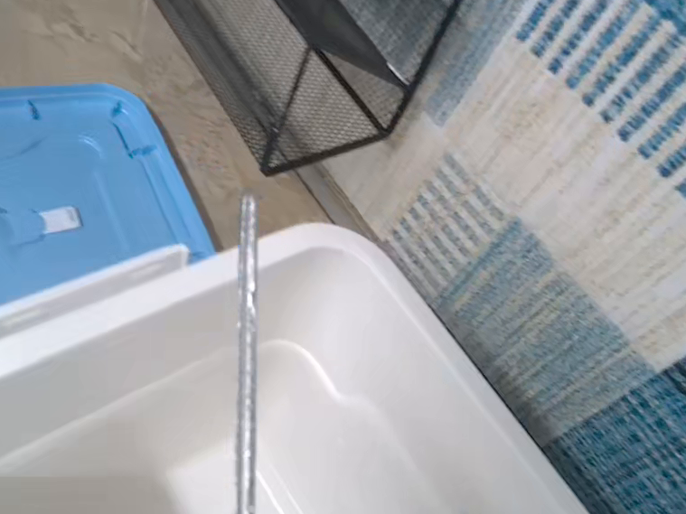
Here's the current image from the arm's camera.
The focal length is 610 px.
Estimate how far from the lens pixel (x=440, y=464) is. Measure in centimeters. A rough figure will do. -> About 27 centimeters.
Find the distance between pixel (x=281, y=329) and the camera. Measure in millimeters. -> About 297 millimeters.
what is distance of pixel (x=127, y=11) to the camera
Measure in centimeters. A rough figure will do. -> 59 centimeters or so.
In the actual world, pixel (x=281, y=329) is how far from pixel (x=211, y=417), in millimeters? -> 72 millimeters
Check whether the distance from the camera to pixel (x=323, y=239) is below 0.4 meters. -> Yep.
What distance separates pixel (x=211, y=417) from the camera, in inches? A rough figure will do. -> 13 inches, roughly.
